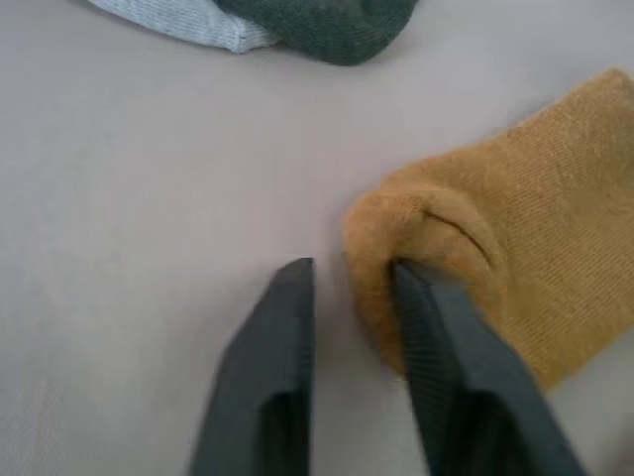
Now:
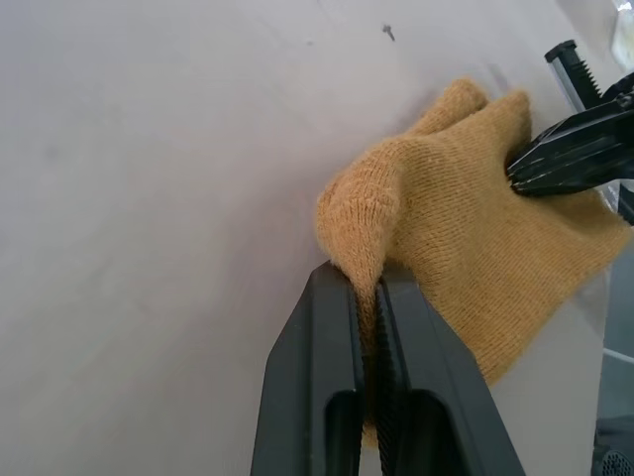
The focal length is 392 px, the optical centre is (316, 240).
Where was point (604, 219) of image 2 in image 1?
out of view
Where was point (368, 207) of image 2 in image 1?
moved
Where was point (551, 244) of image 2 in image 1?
out of view
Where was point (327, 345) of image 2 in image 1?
on the gripper
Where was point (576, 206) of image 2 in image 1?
out of view
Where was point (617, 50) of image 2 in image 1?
out of view
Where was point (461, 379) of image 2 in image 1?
on the gripper
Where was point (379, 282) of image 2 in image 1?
on the gripper
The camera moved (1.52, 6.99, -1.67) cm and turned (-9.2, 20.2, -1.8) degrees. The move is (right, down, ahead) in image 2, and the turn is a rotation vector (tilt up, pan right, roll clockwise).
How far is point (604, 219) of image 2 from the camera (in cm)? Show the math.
Same point in image 1: out of view, so can't triangulate
Estimated depth ≈ 17.1 cm
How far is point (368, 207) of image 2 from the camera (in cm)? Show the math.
Same point in image 1: it moved, so can't triangulate
Estimated depth ≈ 8.7 cm
